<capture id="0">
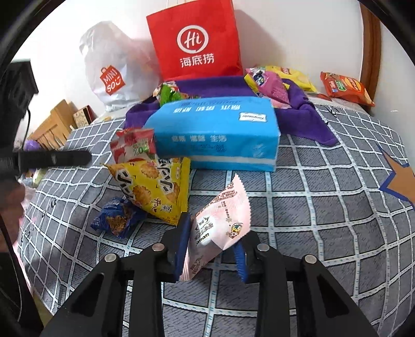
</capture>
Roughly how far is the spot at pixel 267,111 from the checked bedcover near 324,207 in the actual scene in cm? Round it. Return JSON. {"result_cm": 12}
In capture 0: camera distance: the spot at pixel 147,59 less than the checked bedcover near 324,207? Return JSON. {"result": false}
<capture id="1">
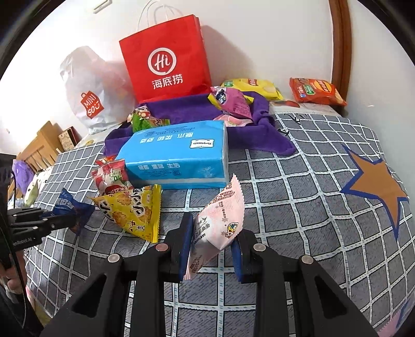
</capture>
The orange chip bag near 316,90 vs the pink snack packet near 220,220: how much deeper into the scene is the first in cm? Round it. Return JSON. {"result_cm": 27}
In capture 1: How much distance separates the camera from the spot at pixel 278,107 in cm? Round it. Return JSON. {"result_cm": 36}
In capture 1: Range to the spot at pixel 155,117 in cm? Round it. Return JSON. {"result_cm": 41}
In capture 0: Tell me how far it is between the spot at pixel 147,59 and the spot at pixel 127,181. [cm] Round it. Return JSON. {"result_cm": 47}
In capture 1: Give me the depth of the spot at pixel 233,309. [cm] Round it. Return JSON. {"result_cm": 10}
